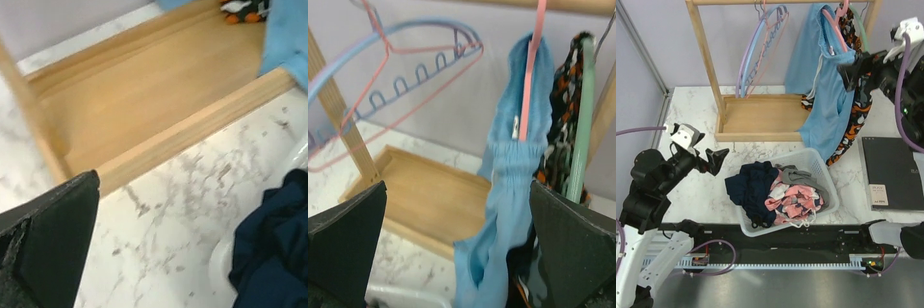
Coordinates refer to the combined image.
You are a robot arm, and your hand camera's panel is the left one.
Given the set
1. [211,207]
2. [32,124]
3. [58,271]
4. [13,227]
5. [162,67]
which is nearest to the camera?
[13,227]

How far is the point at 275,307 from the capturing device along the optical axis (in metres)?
0.300

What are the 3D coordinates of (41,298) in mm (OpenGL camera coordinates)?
(-29, -38, -107)

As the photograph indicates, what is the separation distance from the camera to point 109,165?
51.2 centimetres

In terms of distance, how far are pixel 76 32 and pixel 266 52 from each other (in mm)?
374

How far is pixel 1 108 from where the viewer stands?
2.190 feet

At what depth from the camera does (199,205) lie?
51.4 cm

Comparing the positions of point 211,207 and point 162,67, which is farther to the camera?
point 162,67

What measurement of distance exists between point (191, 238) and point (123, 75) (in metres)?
0.309

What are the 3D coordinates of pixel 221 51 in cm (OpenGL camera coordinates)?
(11.9, 18.1, -64.9)

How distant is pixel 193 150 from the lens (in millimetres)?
561

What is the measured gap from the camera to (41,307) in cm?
10.8

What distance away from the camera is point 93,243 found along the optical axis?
0.514 m

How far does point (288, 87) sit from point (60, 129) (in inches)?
14.46

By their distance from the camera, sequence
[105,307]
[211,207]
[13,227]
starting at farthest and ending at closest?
[211,207]
[105,307]
[13,227]

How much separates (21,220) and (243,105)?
1.607 feet

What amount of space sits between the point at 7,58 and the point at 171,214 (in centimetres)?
27.5

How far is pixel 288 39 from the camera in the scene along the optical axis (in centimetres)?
55.8

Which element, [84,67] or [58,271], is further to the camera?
[84,67]

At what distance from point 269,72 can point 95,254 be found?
0.354 metres

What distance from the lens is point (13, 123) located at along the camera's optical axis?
644 mm

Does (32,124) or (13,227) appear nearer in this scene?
(13,227)

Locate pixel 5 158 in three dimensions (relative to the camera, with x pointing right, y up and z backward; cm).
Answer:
(-22.3, -0.5, -61.2)
